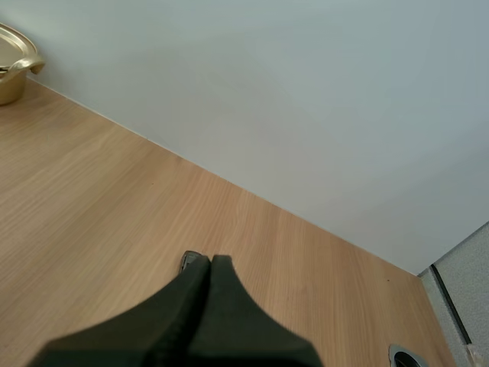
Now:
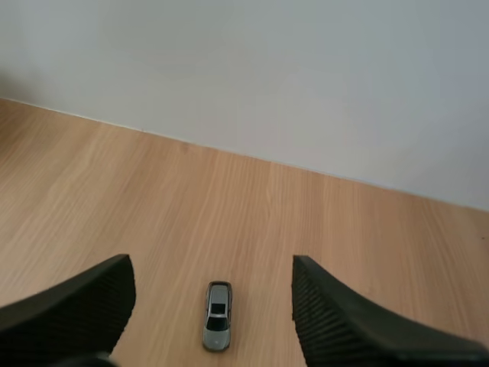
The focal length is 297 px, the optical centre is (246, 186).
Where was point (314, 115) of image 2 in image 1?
[284, 157]
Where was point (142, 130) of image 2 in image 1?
[147, 138]
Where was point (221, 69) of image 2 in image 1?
[229, 107]
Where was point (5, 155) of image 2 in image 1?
[31, 121]
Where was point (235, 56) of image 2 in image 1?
[241, 101]
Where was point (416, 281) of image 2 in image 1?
[338, 295]
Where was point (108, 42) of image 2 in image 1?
[153, 65]
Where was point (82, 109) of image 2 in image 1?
[103, 108]
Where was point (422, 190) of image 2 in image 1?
[350, 237]
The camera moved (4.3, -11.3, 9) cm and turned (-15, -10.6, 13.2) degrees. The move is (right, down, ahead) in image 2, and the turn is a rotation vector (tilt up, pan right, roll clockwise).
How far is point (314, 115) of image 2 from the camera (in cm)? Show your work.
Same point in image 1: (284, 157)
Lens distortion: small
With the camera's turn undone = (284, 157) rotated by (15, 10.6, -13.2) degrees = (328, 56)
Parallax in y = 56 - 115 = -59 px
Pixels from centre = 56 - 186 = -130 px
Depth = (focal length * move down - pixels from centre * move ahead) / parallax = (297 * (-11.3) - (-130) * 9) / (-59) = (-3356.1 - (-1170)) / (-59) = -2186.1 / (-59) = 37.1 cm
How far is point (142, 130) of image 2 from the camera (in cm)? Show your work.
Same point in image 1: (147, 138)
Lens distortion: small
With the camera's turn undone = (147, 138) rotated by (15, 10.6, -13.2) degrees = (183, 77)
Parallax in y = 77 - 130 = -53 px
Pixels from centre = 77 - 186 = -109 px
Depth = (focal length * move down - pixels from centre * move ahead) / parallax = (297 * (-11.3) - (-109) * 9) / (-53) = (-3356.1 - (-981)) / (-53) = -2375.1 / (-53) = 44.8 cm
